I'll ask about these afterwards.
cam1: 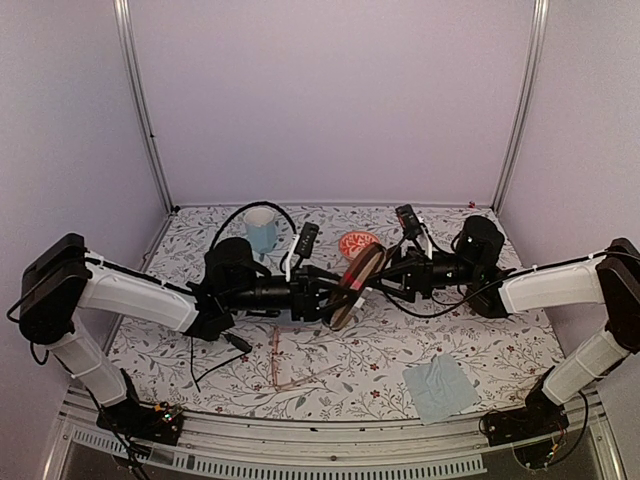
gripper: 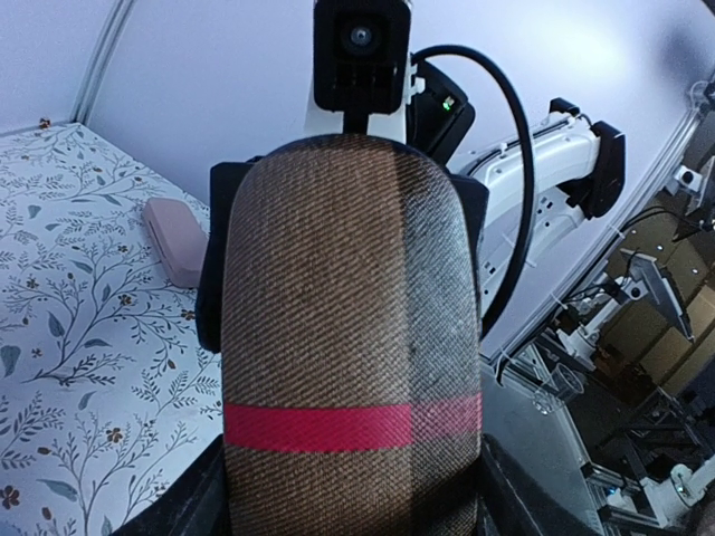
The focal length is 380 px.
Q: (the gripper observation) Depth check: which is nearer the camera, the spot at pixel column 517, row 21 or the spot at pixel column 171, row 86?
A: The spot at pixel column 517, row 21 is closest.
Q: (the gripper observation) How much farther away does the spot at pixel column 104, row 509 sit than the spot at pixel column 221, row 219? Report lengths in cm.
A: About 6.8 cm further away.
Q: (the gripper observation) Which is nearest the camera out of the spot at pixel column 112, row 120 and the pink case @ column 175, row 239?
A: That would be the pink case @ column 175, row 239.
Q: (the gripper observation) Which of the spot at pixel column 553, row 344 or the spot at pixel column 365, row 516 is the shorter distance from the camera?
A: It looks like the spot at pixel column 365, row 516 is nearer.
